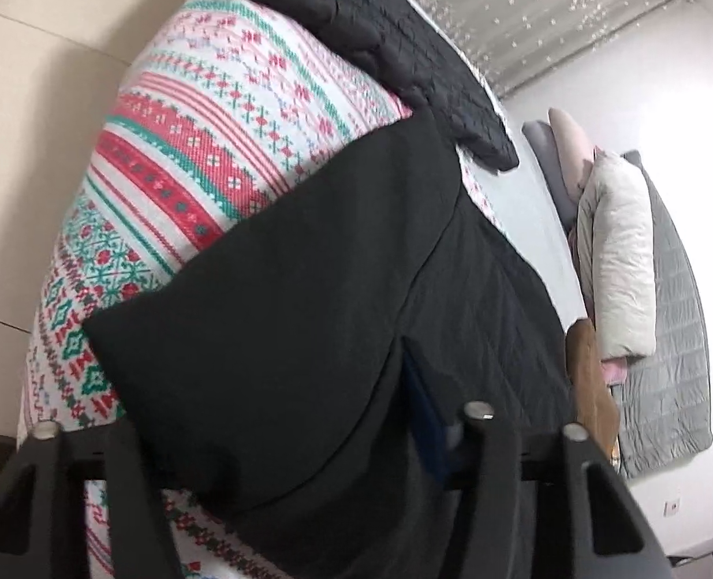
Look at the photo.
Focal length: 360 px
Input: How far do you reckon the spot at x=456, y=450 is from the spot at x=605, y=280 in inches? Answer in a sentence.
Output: A straight line from the spot at x=456, y=450 to the spot at x=605, y=280 would be 62.2 inches long.
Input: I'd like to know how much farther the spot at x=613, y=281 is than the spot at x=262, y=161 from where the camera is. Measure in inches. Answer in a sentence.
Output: Measured from the camera, the spot at x=613, y=281 sits behind the spot at x=262, y=161 by 41.4 inches.
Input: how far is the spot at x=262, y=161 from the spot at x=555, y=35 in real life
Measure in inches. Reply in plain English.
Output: Straight-line distance, the spot at x=555, y=35 to the spot at x=262, y=161: 118.4 inches.
